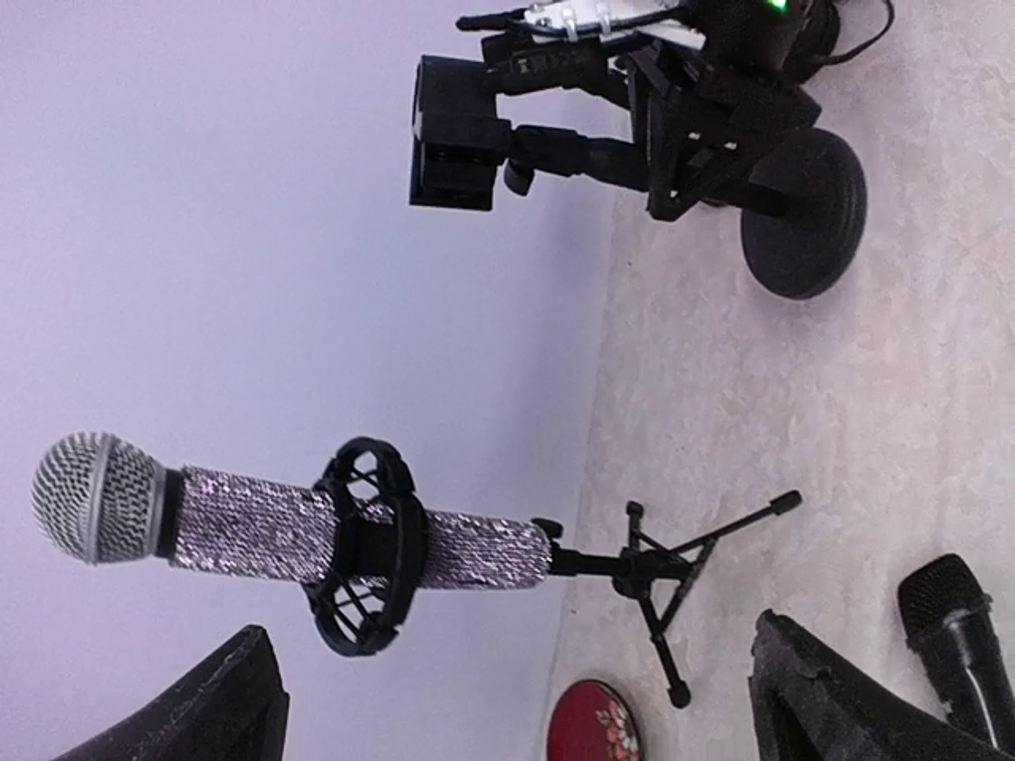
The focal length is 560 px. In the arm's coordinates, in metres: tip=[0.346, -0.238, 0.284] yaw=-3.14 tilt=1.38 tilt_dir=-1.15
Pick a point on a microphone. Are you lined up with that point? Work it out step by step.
Microphone: pixel (942, 601)
Going straight down, the gripper lands at: (1009, 612)
Gap right in the picture ≈ -0.019 m
Gap up in the picture ≈ 0.017 m
Picture right, in the arm's axes = (cos(yaw), sin(yaw)) = (cos(-3.14), sin(-3.14)) = (-1.000, -0.002)
Picture up, in the arm's axes = (-sin(yaw), cos(yaw)) = (0.002, -1.000)
Move = gap right · picture right + gap up · picture up = -0.019 · (-1.000, -0.002) + 0.017 · (0.002, -1.000) = (0.019, -0.017) m
New position = tip + move = (0.346, -0.238) + (0.019, -0.017) = (0.365, -0.255) m
Length of the move = √(0.019² + (-0.017)²) = 0.025 m
Lined up (within 0.02 m)? 0.025 ≥ 0.02, so no
